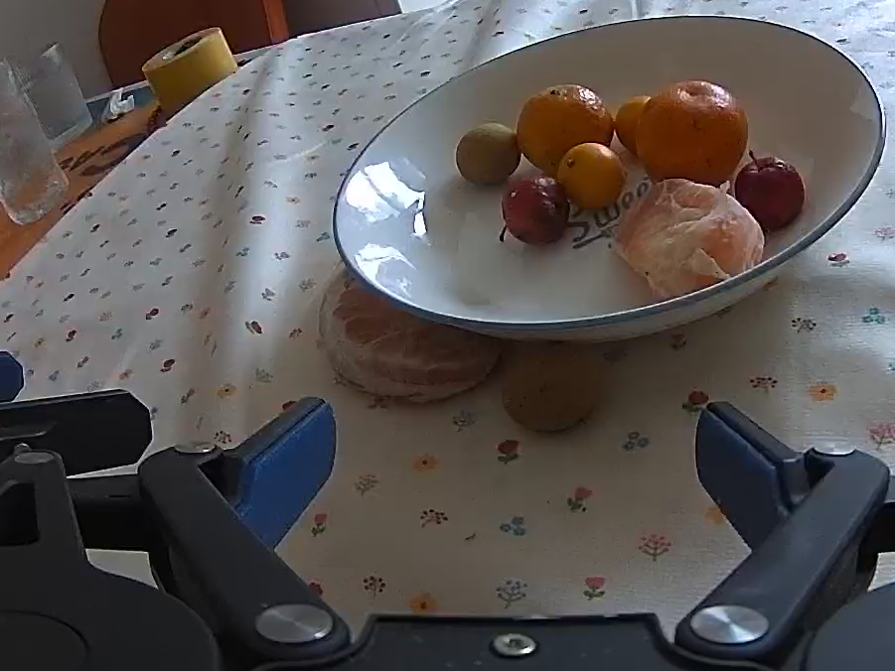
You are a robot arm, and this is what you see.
Input: After img = np.flipud(img), which side of the yellow tape roll is the small brown round fruit at column 489, row 153 on, left or right?
Output: right
Input: Would a robot that believes the yellow tape roll is further left than the small brown round fruit at column 489, row 153 in this view be mistaken?
Output: no
Input: Would it be correct to say the small brown round fruit at column 489, row 153 sits farther from the lens than the yellow tape roll?
Output: no
